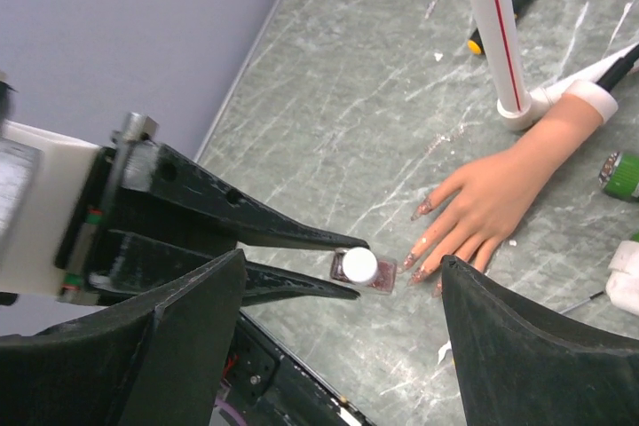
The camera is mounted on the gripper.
Is the gripper's aim off the white pipe at pixel (499, 26) by no more than 50 millimetres? Answer yes or no. -> no
How far in front of the end effector tip, along its axis, is the green fitting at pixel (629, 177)? A rough figure will do. -> Something like 165 millimetres.
What is the lateral distance, with direction, from the gripper tips to the green fitting? A rough figure will do. -> 253 millimetres to the right or so.
what's the forward distance to the white pipe at pixel (499, 26) from the fingertips along the tool axis
A rough figure will do. -> It's 189 millimetres.
